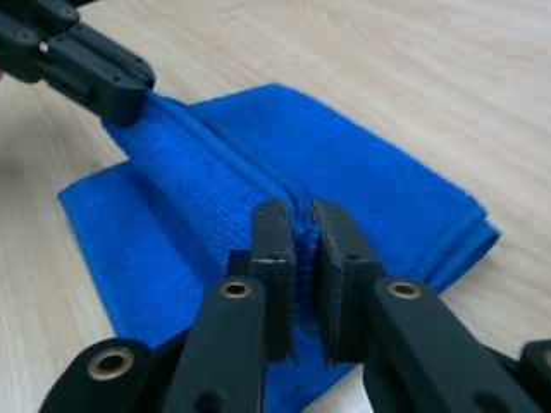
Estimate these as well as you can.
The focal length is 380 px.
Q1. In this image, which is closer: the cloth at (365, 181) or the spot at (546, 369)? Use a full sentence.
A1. When the cloth at (365, 181) and the spot at (546, 369) are compared by distance to the camera, the closer is the spot at (546, 369).

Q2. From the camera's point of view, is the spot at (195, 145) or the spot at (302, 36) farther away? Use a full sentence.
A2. Measured from the camera, the farther of the spot at (302, 36) and the spot at (195, 145) is the spot at (302, 36).

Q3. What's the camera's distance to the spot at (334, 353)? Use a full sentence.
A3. The range from the camera to the spot at (334, 353) is 7.6 centimetres.

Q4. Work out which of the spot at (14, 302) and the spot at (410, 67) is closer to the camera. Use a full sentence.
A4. Comparing the spot at (14, 302) with the spot at (410, 67), the nearer to the camera is the spot at (14, 302).

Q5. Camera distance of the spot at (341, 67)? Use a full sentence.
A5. The spot at (341, 67) is at a depth of 27.0 centimetres.

